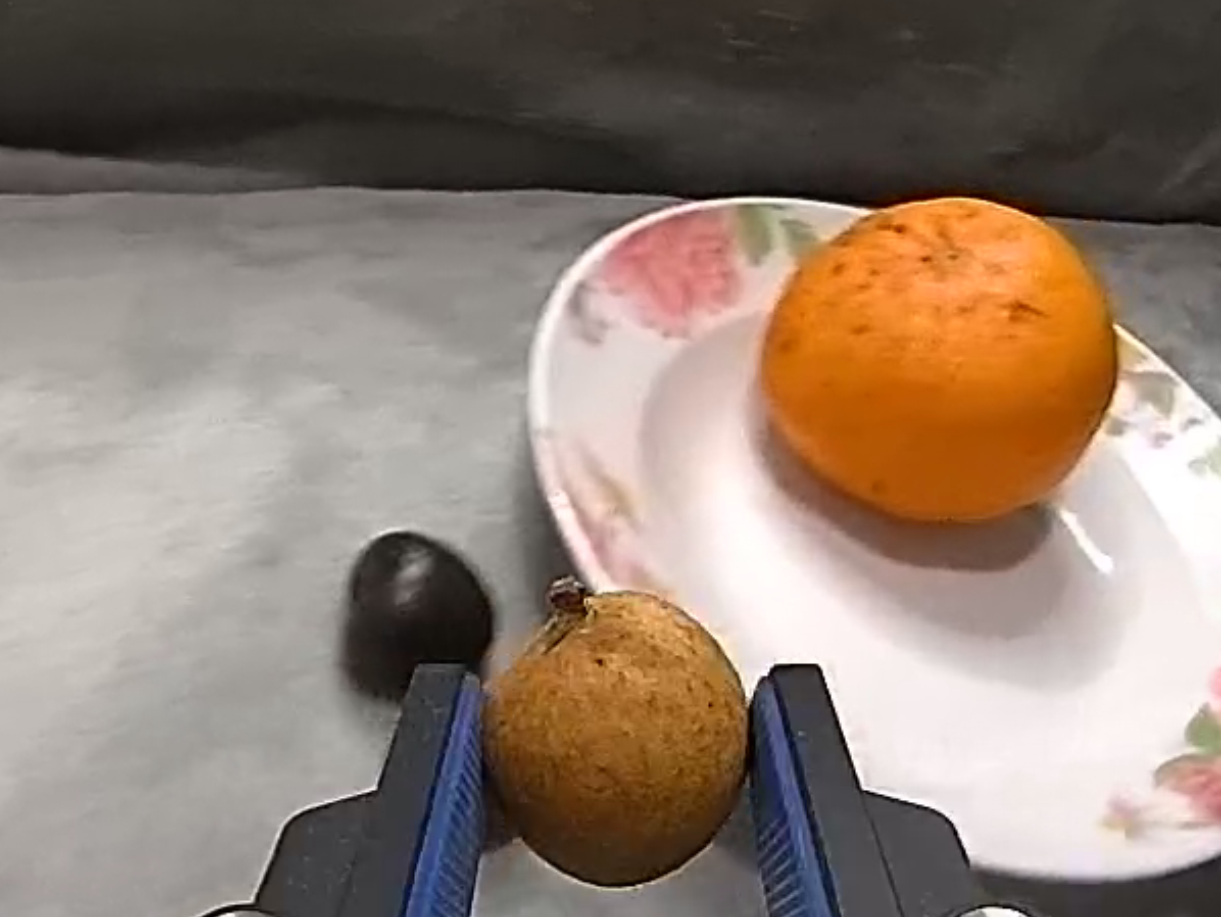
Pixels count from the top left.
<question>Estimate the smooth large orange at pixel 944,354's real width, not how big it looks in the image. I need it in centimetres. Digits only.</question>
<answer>6.8</answer>
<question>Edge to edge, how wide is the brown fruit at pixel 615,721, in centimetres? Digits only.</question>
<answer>2.5</answer>
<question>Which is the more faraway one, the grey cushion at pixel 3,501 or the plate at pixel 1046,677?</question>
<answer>plate</answer>
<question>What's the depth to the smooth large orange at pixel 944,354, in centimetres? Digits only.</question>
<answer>23.0</answer>
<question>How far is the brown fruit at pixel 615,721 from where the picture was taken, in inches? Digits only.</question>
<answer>4.4</answer>
